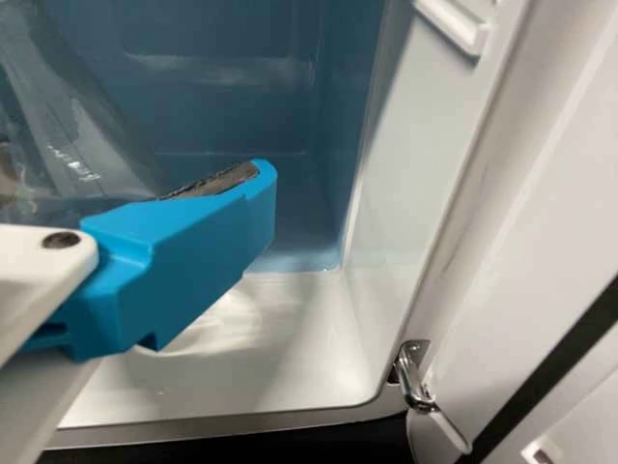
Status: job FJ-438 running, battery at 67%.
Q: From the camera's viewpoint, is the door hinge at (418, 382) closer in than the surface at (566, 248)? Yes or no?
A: No.
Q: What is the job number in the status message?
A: The job number is FJ-438.
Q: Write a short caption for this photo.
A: A blue-tipped gripper reaches toward an open compartment with a white base.
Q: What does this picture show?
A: It shows a close view of a white and blue gripper in front of an open, glossy compartment with a metal hinge by its door.
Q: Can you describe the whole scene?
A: A gripper with a bright blue finger and a dark pad on its tip comes in from the left, in front of an open compartment with a white base and a bluish back. Something clear and shiny, like plastic, is at the upper left. On the right is an open white door, with a shiny metal hinge near the bottom.
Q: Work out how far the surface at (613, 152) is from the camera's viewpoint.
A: The depth is 8.6 cm.
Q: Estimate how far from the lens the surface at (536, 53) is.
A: Approximately 9.2 cm.
